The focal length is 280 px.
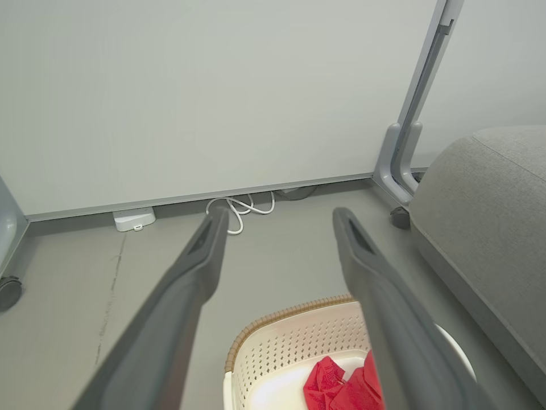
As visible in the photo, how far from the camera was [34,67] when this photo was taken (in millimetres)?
477

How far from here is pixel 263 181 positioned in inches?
30.10

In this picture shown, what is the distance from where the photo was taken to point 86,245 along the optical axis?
688 mm

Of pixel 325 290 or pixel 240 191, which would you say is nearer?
pixel 325 290

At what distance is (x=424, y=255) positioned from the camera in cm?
62.8

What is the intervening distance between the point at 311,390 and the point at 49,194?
664 millimetres

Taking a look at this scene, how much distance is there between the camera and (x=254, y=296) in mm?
604

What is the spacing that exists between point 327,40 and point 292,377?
654 millimetres

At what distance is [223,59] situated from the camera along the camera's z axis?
547 millimetres

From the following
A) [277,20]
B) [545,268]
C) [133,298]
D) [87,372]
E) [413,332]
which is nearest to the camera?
[413,332]

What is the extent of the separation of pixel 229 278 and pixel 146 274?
0.600 ft

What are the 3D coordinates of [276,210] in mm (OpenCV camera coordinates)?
(13, 15, 820)

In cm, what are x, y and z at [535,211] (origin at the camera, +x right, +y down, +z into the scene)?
(38.8, 1.0, 37.9)

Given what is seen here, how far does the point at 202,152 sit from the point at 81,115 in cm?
24.3

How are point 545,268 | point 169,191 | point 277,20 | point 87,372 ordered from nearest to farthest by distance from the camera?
point 545,268 → point 87,372 → point 277,20 → point 169,191

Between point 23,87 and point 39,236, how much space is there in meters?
0.377

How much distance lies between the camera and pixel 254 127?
658 millimetres

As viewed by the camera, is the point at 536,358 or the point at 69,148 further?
the point at 69,148

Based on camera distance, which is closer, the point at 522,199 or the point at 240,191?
the point at 522,199

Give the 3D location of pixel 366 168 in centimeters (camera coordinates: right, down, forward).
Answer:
(29.1, -11.4, 84.4)

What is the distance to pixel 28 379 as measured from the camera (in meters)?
0.463

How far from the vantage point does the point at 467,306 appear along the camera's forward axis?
519 mm

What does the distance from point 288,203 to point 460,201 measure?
0.463 meters
